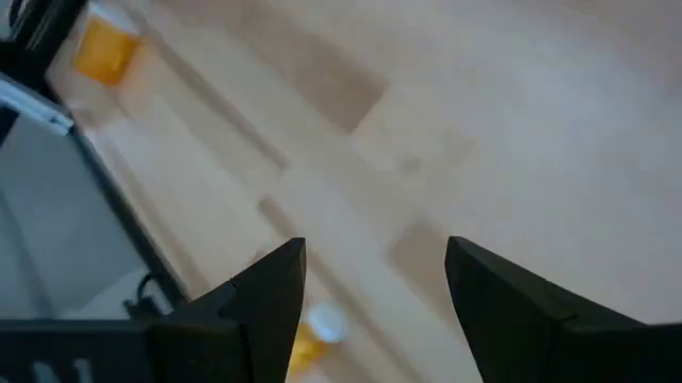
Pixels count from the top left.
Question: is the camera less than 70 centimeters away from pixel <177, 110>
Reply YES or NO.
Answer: YES

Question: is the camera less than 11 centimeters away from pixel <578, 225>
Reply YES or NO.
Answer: NO

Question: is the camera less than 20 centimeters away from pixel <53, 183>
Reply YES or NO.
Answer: NO

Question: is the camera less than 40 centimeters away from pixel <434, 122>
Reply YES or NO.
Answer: YES

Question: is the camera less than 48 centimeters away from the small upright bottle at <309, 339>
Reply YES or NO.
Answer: YES

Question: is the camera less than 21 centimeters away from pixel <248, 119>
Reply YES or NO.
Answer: NO

